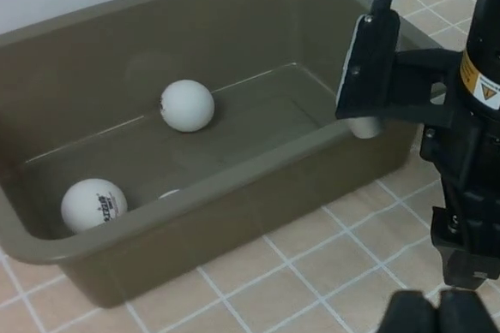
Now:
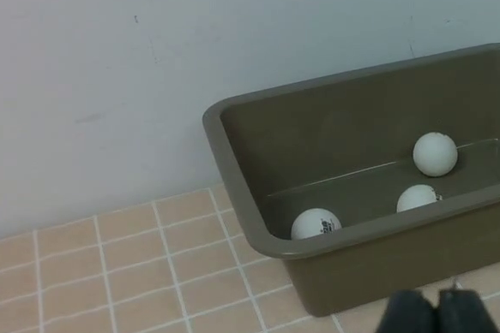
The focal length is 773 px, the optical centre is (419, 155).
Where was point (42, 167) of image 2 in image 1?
out of view
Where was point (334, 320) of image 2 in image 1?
[130, 309]
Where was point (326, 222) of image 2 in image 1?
[104, 198]
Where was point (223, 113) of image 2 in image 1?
out of view
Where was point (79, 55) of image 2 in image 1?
out of view
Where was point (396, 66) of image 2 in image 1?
out of view
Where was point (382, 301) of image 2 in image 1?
[185, 276]
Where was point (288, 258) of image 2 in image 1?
[58, 263]
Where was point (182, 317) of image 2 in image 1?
out of view
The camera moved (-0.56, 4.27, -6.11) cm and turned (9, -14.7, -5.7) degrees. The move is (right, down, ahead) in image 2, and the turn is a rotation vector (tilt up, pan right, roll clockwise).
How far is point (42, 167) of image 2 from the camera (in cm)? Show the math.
Same point in image 1: out of view, so can't triangulate
Depth by eye ≈ 64.4 cm
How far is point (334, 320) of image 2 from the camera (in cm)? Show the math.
Same point in image 1: (130, 309)
Lens distortion: small
With the camera's turn undone = (130, 309) rotated by (-9, 14.7, 5.7) degrees = (314, 407)
Parallax in y = 407 - 320 = 87 px
Pixels from centre = 407 - 155 = 252 px
Depth = (focal length * move down - pixels from centre * move ahead) / parallax = (773 * 4.27 - 252 * (-6.11)) / 87 = (3300.71 - (-1539.72)) / 87 = 4840.43 / 87 = 55.6 cm
